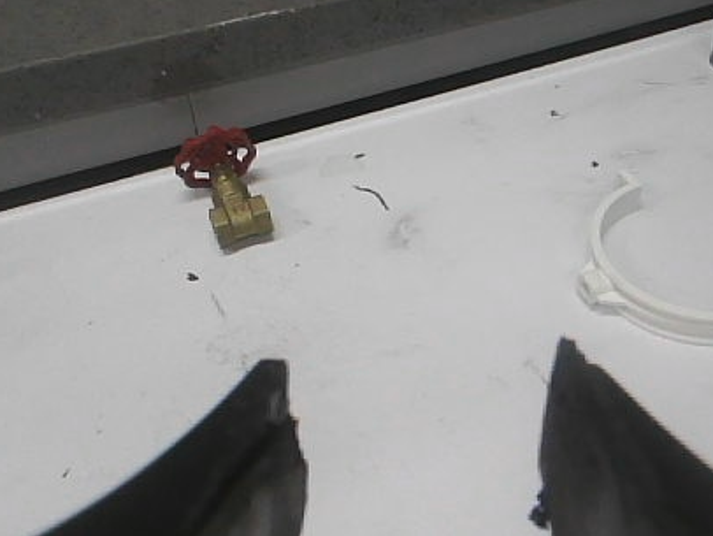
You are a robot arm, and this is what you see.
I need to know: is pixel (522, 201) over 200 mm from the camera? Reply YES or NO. YES
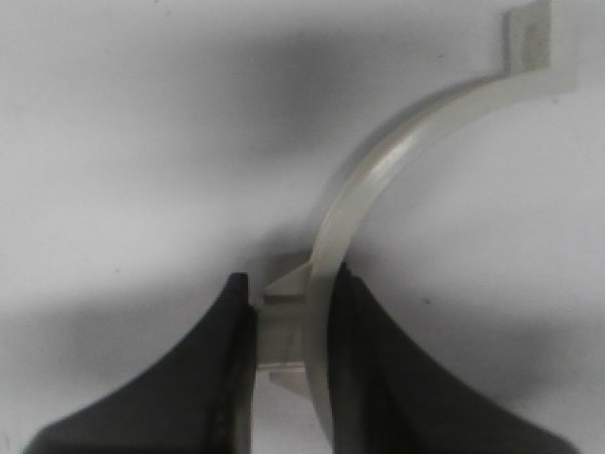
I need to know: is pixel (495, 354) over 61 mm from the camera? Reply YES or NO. YES
